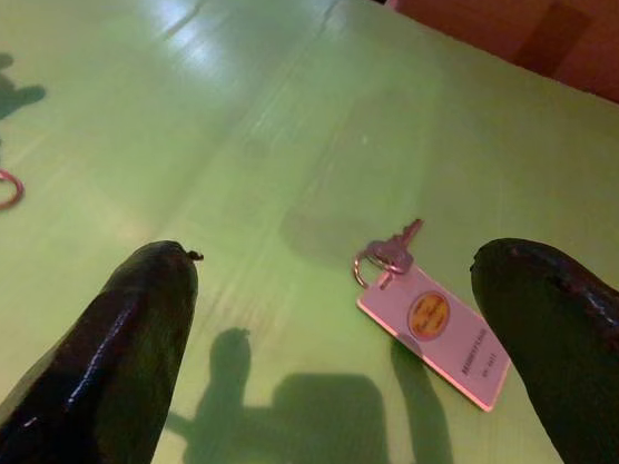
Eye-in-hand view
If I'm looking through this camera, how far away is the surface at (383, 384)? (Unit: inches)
8.3 in.
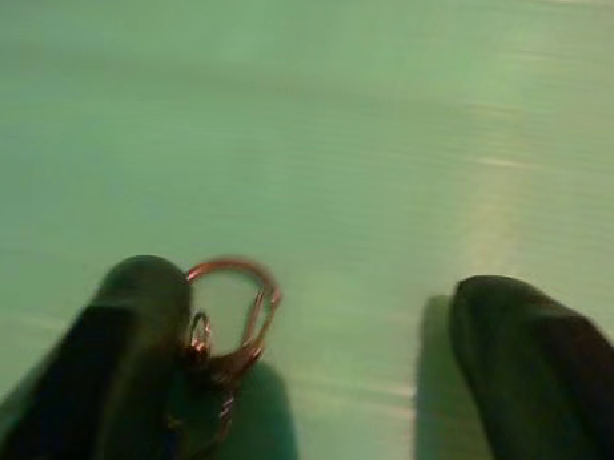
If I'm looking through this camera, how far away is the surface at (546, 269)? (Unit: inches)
4.6 in.
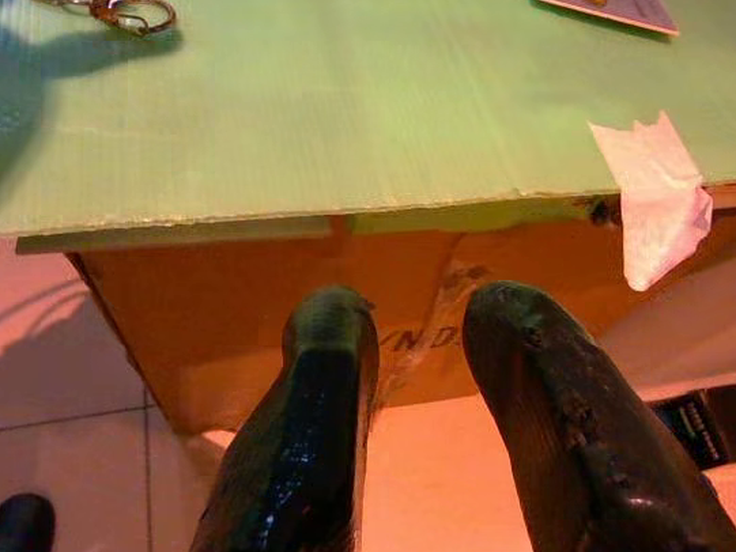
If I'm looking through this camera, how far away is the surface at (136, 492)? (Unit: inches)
25.9 in.
